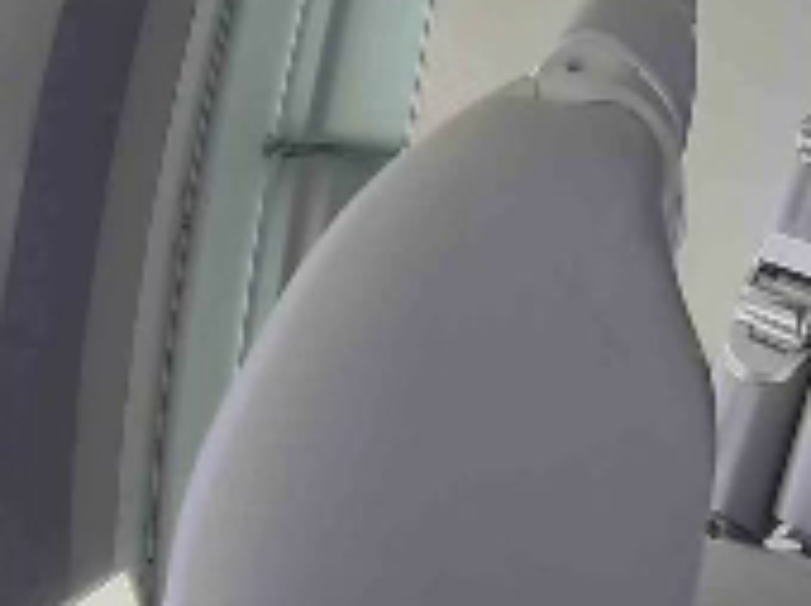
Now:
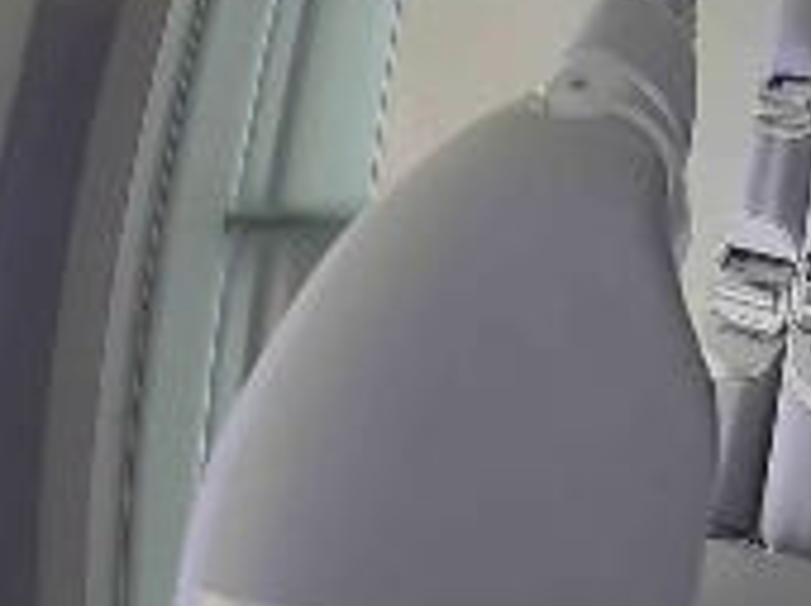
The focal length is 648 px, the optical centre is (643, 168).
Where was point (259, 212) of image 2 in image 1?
[300, 138]
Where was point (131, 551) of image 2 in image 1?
[163, 467]
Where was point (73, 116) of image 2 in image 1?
[117, 40]
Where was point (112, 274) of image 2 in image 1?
[152, 196]
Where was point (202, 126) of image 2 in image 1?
[245, 52]
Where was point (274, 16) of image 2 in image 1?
out of view
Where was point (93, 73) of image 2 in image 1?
out of view
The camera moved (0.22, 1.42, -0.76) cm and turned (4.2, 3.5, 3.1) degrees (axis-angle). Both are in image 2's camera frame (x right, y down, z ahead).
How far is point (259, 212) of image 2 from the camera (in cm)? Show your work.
In image 1: (300, 138)
Lens distortion: too large to triangulate
Depth ~ 186.6 cm
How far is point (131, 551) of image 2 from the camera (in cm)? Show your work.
In image 1: (163, 467)
Lens distortion: too large to triangulate
Depth ~ 144.5 cm
